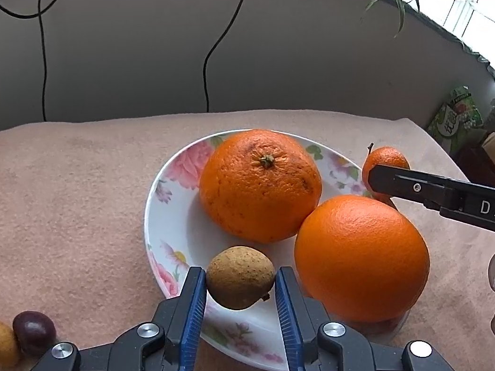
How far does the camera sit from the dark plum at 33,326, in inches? 4
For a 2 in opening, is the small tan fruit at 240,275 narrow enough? Yes.
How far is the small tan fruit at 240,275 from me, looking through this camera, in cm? 11
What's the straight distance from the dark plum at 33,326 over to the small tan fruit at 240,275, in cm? 11
